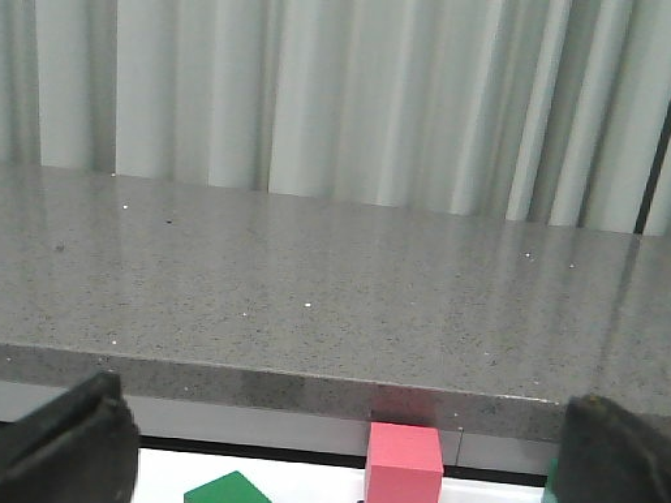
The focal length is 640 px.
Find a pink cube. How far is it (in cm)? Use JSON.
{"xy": [403, 478], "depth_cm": 51.7}
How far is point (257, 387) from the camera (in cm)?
57.3
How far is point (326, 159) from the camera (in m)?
1.15
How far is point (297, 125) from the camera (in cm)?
110.4
